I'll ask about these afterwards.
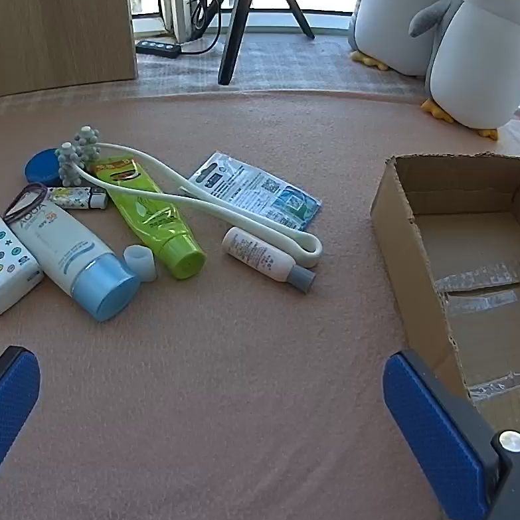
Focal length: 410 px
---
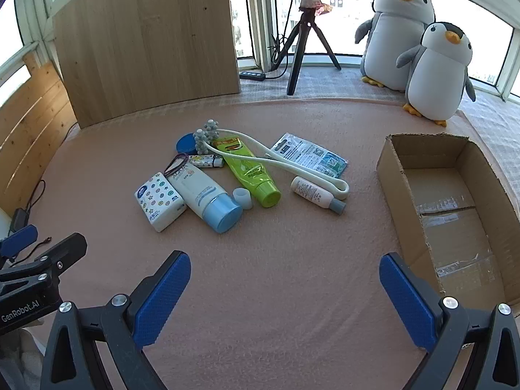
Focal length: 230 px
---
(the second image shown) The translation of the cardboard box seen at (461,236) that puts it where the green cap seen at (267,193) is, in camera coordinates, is 26 centimetres to the left, 6 centimetres up and 4 centimetres forward.
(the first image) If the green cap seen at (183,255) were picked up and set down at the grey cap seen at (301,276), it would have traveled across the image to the right.
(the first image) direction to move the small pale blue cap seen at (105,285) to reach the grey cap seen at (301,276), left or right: right
